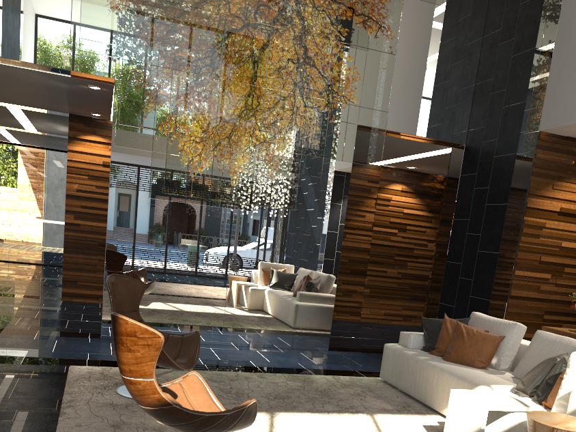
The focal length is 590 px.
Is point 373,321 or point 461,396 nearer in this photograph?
point 461,396

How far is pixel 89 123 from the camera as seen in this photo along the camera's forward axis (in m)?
9.40

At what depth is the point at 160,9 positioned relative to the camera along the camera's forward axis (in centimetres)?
594

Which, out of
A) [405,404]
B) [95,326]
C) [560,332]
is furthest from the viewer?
[95,326]

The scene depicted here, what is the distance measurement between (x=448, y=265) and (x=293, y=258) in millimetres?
2152

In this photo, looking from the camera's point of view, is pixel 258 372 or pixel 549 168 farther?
pixel 549 168

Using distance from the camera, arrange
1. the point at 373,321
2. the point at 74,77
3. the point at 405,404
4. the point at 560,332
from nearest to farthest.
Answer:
the point at 405,404, the point at 560,332, the point at 74,77, the point at 373,321

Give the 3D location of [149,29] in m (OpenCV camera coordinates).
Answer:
(-1.27, -1.65, 5.91)

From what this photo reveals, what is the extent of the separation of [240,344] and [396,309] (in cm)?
468

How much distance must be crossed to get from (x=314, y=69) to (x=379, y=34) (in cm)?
80

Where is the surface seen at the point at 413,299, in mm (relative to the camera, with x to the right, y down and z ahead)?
(2385, 1556, 11070)

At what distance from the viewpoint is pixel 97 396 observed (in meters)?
4.37

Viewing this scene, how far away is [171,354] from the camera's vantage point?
15.4 ft

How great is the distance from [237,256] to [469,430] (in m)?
3.95

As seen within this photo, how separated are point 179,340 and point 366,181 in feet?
21.6

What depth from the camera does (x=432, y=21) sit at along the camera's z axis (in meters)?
7.81

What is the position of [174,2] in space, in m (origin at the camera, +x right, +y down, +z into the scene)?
(-1.04, -1.90, 5.98)

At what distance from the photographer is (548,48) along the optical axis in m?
6.79

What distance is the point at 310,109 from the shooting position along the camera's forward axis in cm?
637

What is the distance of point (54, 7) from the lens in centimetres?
654

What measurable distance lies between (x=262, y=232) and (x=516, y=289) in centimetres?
301

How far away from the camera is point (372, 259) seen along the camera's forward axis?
10777 millimetres

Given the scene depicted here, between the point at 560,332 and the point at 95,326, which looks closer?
the point at 560,332
